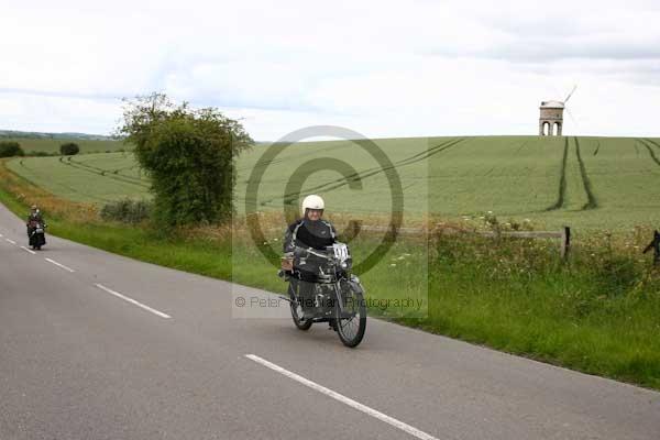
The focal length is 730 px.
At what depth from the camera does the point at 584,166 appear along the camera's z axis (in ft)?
155

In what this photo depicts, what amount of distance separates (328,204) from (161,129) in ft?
38.6

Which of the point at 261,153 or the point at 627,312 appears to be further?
the point at 261,153

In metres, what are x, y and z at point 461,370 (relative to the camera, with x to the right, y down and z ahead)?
(1.46, 1.67, 8.13)

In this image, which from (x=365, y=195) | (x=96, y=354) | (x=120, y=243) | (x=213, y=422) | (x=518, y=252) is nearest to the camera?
(x=213, y=422)

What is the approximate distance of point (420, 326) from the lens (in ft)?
36.4

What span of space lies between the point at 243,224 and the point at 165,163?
512 cm

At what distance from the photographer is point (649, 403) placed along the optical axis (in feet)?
22.6

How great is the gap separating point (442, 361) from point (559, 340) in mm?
1690

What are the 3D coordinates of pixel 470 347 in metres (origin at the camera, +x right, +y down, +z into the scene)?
(1.82, 1.65, 9.50)

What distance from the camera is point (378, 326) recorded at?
441 inches

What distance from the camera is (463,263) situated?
48.6 ft

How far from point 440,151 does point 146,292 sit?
49.0 meters

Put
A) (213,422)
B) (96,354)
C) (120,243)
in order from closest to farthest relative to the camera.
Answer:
(213,422), (96,354), (120,243)

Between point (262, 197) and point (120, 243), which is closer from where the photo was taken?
point (120, 243)

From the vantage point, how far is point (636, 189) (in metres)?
37.7

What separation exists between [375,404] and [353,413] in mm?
341

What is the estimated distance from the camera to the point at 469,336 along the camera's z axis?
1017 cm

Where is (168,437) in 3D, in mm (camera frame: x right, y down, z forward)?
(-1262, 1701, 5730)

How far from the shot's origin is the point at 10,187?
72312 mm

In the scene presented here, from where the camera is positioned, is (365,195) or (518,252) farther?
(365,195)

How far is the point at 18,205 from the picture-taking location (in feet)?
202

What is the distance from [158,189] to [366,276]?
15.4 meters
